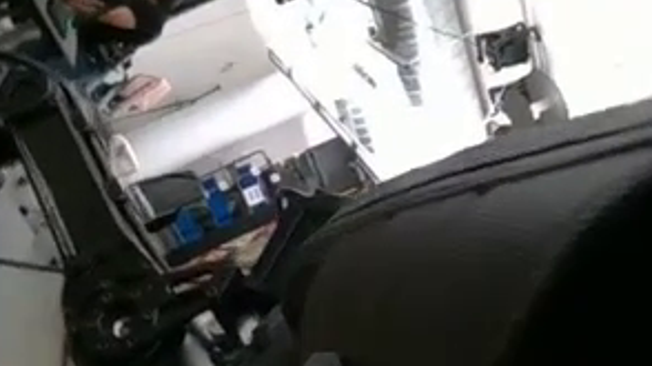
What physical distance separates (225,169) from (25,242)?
3777mm

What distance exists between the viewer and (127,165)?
521.6 cm

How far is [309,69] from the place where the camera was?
5.690m

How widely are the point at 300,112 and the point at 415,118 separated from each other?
865mm

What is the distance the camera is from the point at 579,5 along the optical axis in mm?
3649

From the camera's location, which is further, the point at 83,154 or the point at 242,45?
the point at 242,45

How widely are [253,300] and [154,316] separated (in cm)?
4.8

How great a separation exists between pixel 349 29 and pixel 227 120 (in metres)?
1.207

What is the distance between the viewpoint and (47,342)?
397.5cm

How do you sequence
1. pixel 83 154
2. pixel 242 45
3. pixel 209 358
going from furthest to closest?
pixel 242 45
pixel 83 154
pixel 209 358

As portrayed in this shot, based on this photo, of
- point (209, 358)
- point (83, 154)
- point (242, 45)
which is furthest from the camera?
point (242, 45)

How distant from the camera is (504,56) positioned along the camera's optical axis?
424.9 centimetres

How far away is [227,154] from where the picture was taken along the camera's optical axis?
5362mm

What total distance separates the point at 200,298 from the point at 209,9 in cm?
531.5

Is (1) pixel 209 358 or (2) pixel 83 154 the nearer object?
(1) pixel 209 358

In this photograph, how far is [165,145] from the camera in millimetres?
5328

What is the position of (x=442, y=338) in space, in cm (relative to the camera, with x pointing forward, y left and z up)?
(9.0, -1.5, -2.0)

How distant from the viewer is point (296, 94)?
555.1cm

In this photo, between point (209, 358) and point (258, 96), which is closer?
point (209, 358)

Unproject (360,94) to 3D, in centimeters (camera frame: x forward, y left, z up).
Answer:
(569.5, -26.1, 67.4)

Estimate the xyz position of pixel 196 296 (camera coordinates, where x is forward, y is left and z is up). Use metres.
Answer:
(0.329, 0.060, -0.053)

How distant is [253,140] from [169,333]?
5135 mm

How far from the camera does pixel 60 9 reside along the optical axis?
12.067ft
